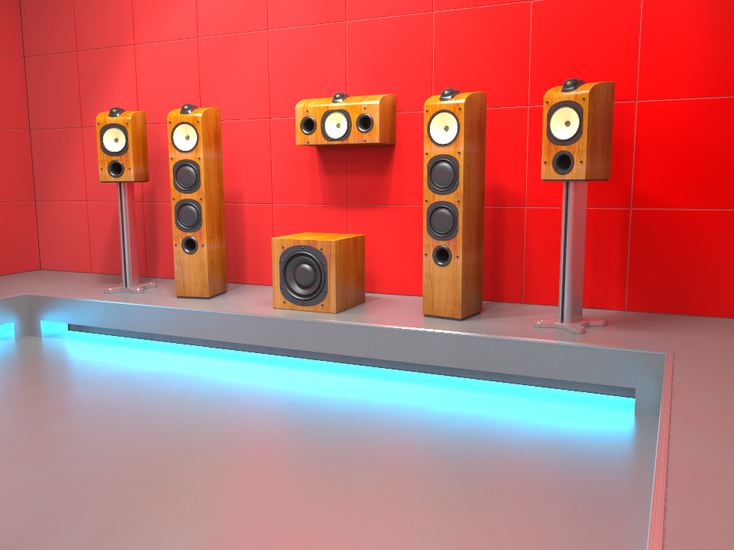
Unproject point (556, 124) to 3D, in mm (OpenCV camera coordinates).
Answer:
(795, -630, 2925)

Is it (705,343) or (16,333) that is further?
(16,333)

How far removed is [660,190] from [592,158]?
1.99 ft

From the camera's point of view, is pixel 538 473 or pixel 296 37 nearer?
pixel 538 473

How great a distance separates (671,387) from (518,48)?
6.41 ft

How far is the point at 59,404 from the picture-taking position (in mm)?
2813

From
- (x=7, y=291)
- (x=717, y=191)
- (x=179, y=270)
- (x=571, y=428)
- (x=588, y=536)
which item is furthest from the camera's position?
(x=7, y=291)

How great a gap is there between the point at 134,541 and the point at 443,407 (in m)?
1.36

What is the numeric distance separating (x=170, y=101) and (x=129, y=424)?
245 centimetres

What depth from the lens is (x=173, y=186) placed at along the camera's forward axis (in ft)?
12.3

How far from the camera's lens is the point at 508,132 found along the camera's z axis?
3.53m

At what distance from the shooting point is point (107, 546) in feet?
5.67

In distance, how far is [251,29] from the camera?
405 cm

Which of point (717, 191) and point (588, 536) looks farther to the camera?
point (717, 191)

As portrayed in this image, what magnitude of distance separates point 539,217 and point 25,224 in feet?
11.7

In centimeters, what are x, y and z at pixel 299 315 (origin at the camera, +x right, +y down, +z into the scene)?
(-33, 19, 335)

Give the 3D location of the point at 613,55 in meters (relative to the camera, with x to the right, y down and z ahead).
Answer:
(1.15, -1.03, 3.28)

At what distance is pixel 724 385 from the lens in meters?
2.22

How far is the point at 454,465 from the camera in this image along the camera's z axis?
2215 mm

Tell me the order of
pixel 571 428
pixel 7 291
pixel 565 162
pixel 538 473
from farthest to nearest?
pixel 7 291
pixel 565 162
pixel 571 428
pixel 538 473

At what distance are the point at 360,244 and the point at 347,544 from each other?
6.67 ft

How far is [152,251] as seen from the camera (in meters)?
4.57

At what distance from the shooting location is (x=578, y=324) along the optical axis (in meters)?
3.01
